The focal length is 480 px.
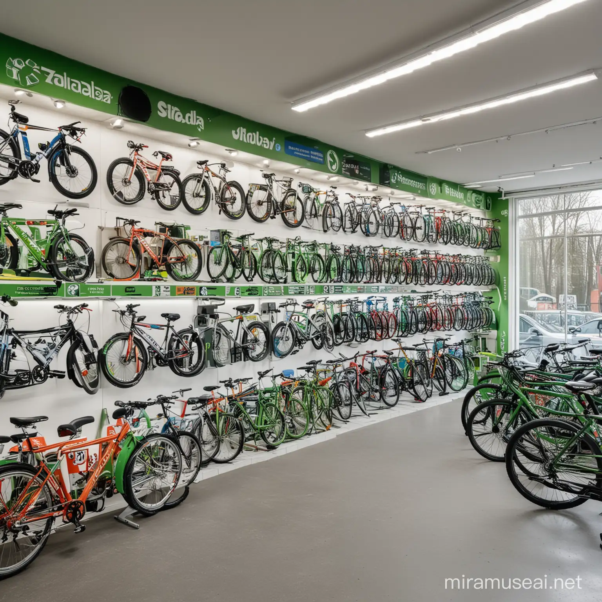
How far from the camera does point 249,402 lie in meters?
6.05

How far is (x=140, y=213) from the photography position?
17.6 ft

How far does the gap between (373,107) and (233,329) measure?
3320 millimetres

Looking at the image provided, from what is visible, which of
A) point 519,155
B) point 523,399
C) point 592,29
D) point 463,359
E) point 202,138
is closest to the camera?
point 592,29

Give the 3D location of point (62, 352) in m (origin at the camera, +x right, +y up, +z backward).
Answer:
(-2.31, -0.50, -4.66)

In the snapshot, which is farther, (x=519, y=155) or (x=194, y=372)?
(x=519, y=155)

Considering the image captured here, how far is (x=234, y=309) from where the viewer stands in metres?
6.40

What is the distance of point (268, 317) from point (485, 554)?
4191mm

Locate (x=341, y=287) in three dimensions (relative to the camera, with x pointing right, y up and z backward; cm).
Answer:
(67, 22, -790)

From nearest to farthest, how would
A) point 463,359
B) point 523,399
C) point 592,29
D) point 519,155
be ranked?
point 592,29, point 523,399, point 519,155, point 463,359

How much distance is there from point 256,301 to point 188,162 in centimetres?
207

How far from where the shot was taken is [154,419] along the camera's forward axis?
176 inches

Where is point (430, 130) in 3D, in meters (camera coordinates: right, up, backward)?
(1.84, 2.42, -6.82)

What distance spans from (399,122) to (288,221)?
6.78ft

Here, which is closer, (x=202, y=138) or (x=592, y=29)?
(x=592, y=29)

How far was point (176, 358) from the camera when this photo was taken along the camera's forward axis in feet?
17.4

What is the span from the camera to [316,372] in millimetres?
7008

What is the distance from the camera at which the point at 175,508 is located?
444 cm

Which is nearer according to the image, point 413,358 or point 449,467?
point 449,467

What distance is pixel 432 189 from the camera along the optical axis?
9.98 metres

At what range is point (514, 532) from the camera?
381cm

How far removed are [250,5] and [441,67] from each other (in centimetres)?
209

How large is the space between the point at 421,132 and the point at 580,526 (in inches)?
206
